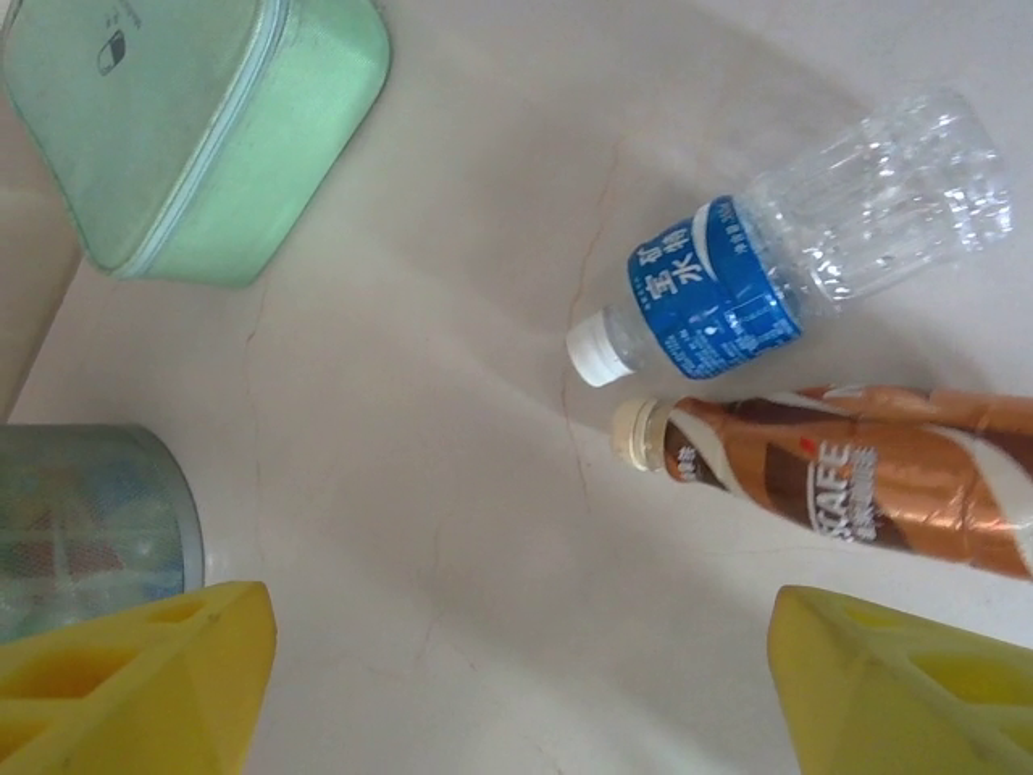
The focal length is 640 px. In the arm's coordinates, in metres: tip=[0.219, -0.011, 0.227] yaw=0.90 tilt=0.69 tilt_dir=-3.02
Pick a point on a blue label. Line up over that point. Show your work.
Blue label: at (712, 307)
Spot straight below the gripper: (750, 475)
Gap right in the picture ~ -0.010 m
Gap up in the picture ~ 0.062 m
Picture right, in the arm's axes = (cos(yaw), sin(yaw)) = (cos(0.90), sin(0.90)) = (0.622, 0.783)
Picture up, in the arm's axes = (-sin(yaw), cos(yaw)) = (-0.783, 0.622)
Move = gap right * picture right + gap up * picture up = -0.010 * (0.622, 0.783) + 0.062 * (-0.783, 0.622) = (-0.055, 0.031) m
Target = tip + move = (0.219, -0.011) + (-0.055, 0.031) = (0.164, 0.020) m
Distance to move = sqrt((-0.055)**2 + 0.031**2) = 0.063 m
Lined up to begin with (within 0.02 m)? 0.063 >= 0.02, so no
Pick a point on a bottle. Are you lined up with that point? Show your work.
Bottle: at (906, 194)
Spot straight below the gripper: (750, 475)
Gap right in the picture ~ 0.051 m
Gap up in the picture ~ 0.097 m
Picture right, in the arm's axes = (cos(yaw), sin(yaw)) = (cos(0.90), sin(0.90)) = (0.622, 0.783)
Picture up, in the arm's axes = (-sin(yaw), cos(yaw)) = (-0.783, 0.622)
Move = gap right * picture right + gap up * picture up = 0.051 * (0.622, 0.783) + 0.097 * (-0.783, 0.622) = (-0.044, 0.100) m
Target = tip + move = (0.219, -0.011) + (-0.044, 0.100) = (0.175, 0.089) m
Distance to move = sqrt((-0.044)**2 + 0.100**2) = 0.109 m
Lined up (within 0.02 m)? 0.109 >= 0.02, so no
